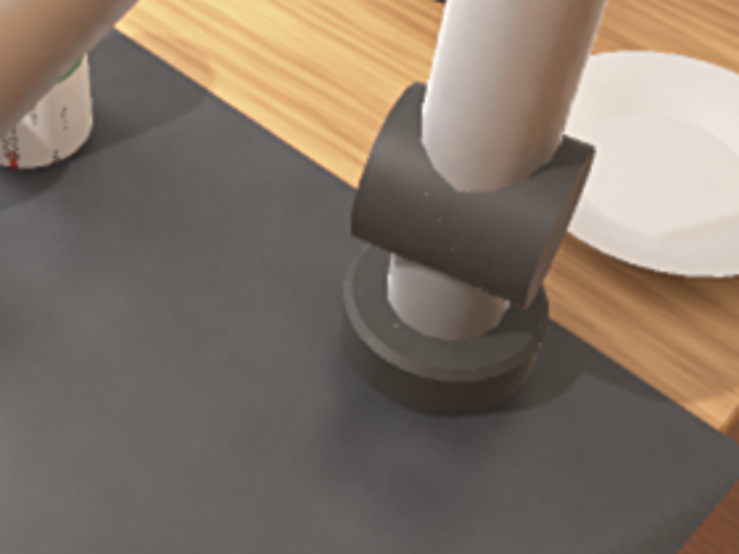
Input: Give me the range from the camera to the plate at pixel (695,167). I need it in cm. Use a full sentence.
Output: The plate at pixel (695,167) is at a depth of 75.8 cm.
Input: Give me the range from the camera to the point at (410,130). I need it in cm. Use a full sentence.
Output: The point at (410,130) is at a depth of 55.1 cm.
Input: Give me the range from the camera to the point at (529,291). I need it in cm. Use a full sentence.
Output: The point at (529,291) is at a depth of 55.5 cm.
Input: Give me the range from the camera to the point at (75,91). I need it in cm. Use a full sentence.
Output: The point at (75,91) is at a depth of 68.1 cm.
